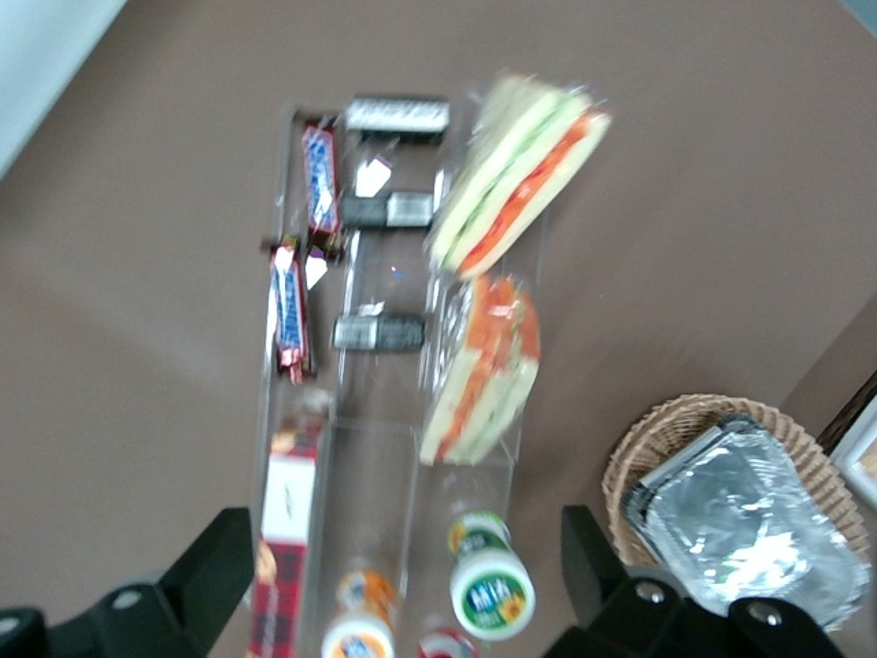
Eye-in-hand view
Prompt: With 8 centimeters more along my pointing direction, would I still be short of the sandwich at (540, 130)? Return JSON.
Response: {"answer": true}

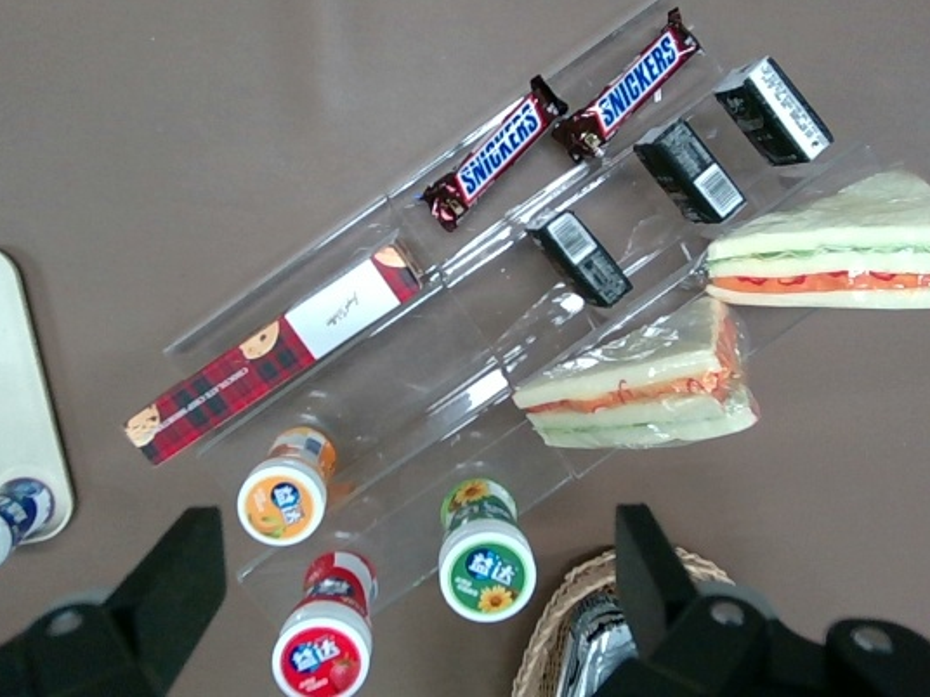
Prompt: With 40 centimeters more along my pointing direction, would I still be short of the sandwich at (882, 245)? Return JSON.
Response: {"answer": false}

